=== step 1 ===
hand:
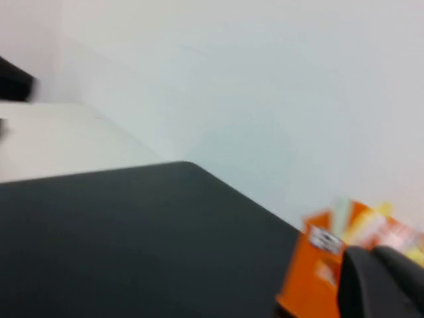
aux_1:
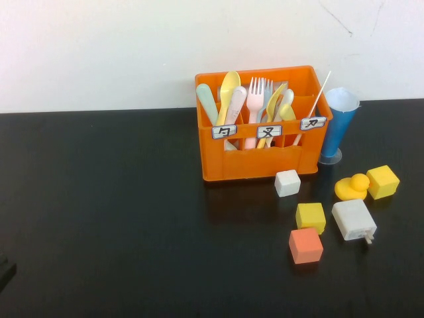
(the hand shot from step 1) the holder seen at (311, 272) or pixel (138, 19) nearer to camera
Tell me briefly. The holder seen at (311, 272), I think.
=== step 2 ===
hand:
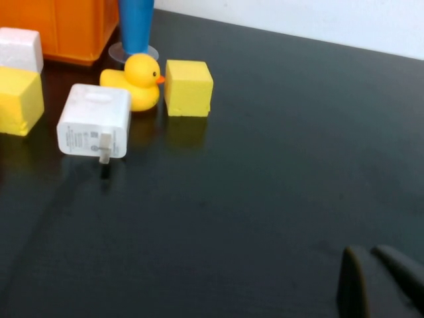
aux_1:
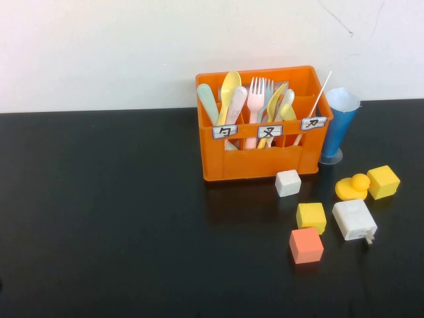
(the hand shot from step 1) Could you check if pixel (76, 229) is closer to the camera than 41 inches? Yes
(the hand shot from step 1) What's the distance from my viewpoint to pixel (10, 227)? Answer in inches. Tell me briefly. Depth: 23.0 inches.
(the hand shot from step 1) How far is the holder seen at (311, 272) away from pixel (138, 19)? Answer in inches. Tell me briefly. 30.5 inches or so.
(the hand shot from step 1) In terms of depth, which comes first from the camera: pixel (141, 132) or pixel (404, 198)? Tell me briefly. Pixel (404, 198), it seems.
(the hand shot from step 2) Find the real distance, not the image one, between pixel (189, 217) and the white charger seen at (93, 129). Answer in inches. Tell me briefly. 3.8 inches or so.
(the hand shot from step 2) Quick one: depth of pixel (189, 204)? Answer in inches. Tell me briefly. About 11.7 inches.
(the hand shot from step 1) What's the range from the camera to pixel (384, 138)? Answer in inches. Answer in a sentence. I'd say 24.3 inches.
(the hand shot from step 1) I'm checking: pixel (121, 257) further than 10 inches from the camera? Yes
